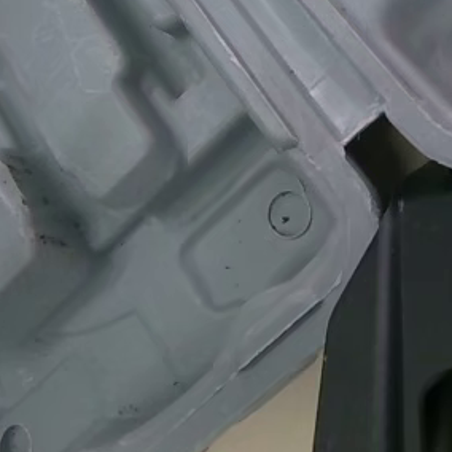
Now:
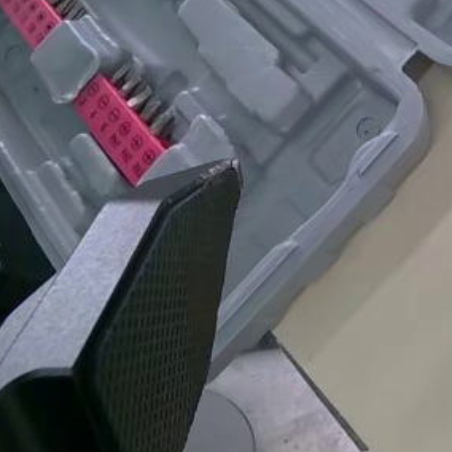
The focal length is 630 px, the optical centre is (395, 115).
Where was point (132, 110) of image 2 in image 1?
moved
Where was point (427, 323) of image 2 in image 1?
out of view
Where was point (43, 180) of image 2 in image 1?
out of view
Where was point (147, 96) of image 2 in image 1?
moved
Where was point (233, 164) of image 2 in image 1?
on the gripper
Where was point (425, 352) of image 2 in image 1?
out of view
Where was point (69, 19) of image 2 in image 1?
out of view
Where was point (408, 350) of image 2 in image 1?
out of view
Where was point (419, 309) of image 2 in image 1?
out of view
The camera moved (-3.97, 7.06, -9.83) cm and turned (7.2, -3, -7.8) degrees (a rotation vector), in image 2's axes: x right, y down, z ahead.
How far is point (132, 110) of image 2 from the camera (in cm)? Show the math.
Same point in image 1: it moved, so can't triangulate
Estimated depth ~ 20.9 cm
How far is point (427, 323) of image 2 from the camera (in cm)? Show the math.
Same point in image 1: out of view, so can't triangulate
Estimated depth ~ 17.2 cm
